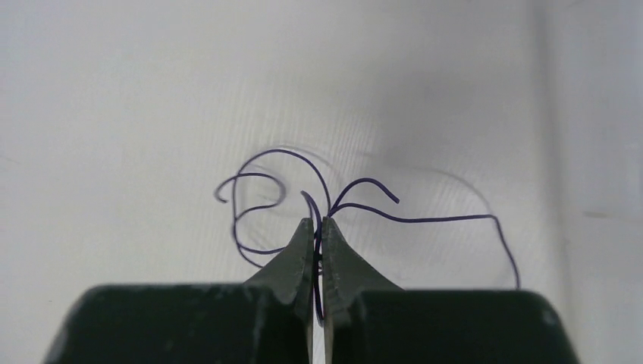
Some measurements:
From the camera's point of view, how much farther is pixel x=101, y=53 than pixel x=299, y=253?
(A) 53.8 centimeters
(B) 28.0 centimeters
(C) 14.6 centimeters
Answer: C
Quick one: depth of pixel x=270, y=126?
(A) 13.5 centimeters
(B) 35.3 centimeters
(C) 56.9 centimeters
(D) 21.9 centimeters
Answer: D
Could you tell me how far apart pixel x=465, y=41 and pixel x=101, y=53 really are?
(A) 40.8 centimeters
(B) 25.3 centimeters
Answer: B
I need to know if pixel x=523, y=19 is closer than 24 centimeters to the camera.
(A) Yes
(B) No
Answer: A
What's the depth of pixel x=465, y=41 in this frame?
(A) 17.7 centimeters
(B) 30.2 centimeters
(C) 10.4 centimeters
Answer: A
Depth to pixel x=577, y=299, please.
(A) 8.3 centimeters
(B) 18.6 centimeters
(C) 27.9 centimeters
(D) 12.5 centimeters
Answer: B
Is pixel x=529, y=136 less than 10 centimeters away from where the picture was taken?
(A) No
(B) Yes
Answer: A
